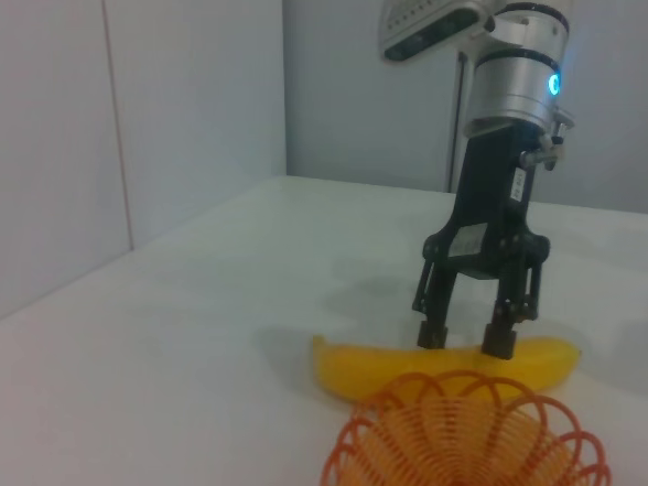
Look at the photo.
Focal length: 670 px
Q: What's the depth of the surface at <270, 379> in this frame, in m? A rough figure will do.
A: Estimated at 0.51 m.
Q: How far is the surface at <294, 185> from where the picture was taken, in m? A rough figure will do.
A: Close to 1.03 m.
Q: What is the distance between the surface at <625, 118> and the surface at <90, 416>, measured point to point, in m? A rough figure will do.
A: About 0.77 m apart.
